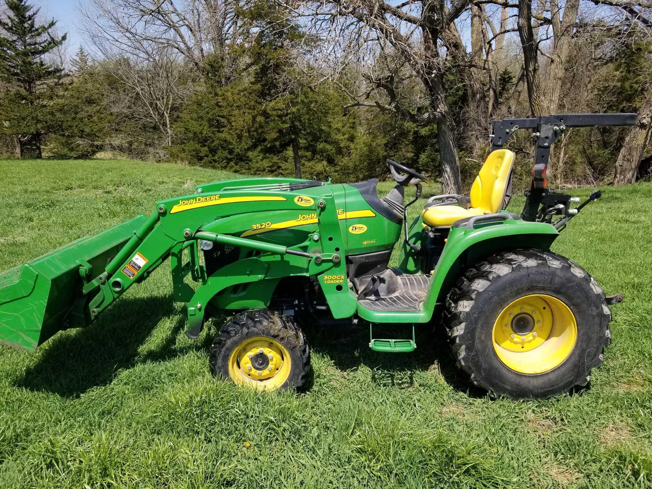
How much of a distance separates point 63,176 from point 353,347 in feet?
42.8

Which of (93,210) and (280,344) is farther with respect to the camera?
(93,210)

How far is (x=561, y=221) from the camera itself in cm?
324

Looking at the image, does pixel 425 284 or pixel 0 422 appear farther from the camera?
pixel 425 284

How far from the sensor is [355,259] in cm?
323

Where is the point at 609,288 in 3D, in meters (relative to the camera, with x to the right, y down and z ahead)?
(2.98, 0.47, 4.45)

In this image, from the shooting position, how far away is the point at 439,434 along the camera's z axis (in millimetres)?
2402

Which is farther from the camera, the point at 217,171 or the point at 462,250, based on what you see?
the point at 217,171

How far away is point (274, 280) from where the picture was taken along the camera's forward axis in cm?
314

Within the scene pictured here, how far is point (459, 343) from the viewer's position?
8.94ft

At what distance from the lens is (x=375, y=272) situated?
3.34 meters

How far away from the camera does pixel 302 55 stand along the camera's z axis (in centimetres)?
916

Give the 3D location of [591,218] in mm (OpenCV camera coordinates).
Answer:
(4945, -483, 7883)

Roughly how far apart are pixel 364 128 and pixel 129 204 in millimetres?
16611

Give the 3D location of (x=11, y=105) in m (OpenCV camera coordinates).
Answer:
(-15.60, -6.89, 21.02)

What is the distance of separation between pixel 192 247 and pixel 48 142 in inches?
1021

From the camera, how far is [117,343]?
147 inches

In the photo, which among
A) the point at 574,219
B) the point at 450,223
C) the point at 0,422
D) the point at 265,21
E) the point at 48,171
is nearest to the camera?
the point at 0,422

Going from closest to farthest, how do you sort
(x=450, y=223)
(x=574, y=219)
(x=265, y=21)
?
(x=450, y=223), (x=574, y=219), (x=265, y=21)

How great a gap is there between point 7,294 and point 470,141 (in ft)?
52.4

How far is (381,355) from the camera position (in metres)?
3.51

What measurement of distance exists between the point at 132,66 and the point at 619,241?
29.6m

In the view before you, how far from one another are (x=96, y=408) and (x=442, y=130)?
34.0 ft
